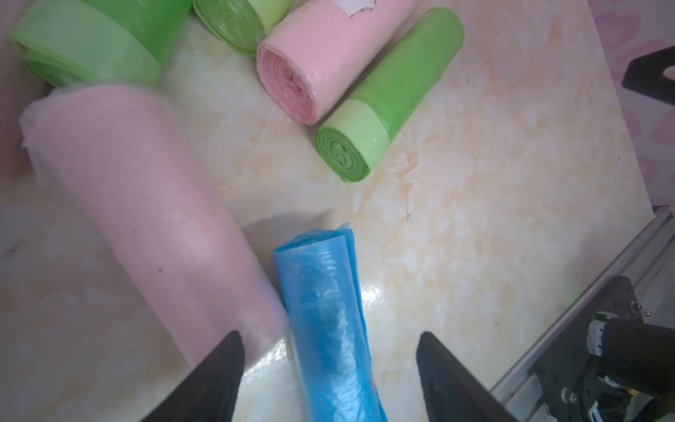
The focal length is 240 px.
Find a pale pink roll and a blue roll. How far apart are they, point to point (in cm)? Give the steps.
Pale pink roll: at (106, 139), depth ≈ 9.4 cm
Blue roll: at (315, 261), depth ≈ 12.1 cm
Gap across the image ≈ 9.6 cm
Depth gap = 12.1 - 9.4 = 2.7 cm
Distance = sqrt(gap across the image^2 + depth gap^2) = sqrt(9.6^2 + 2.7^2) = 10.0 cm
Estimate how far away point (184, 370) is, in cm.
13.2
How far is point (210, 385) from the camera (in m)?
0.071
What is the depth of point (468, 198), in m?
0.226
